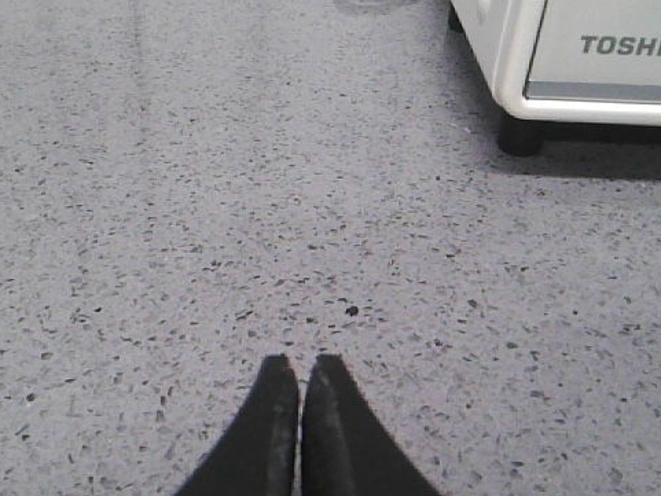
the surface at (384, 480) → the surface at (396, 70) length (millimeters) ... 289
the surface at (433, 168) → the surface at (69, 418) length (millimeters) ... 161
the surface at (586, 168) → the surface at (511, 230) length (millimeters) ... 57
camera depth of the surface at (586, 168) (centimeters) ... 27
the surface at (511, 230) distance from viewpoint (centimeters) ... 23
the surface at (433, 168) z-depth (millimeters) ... 264
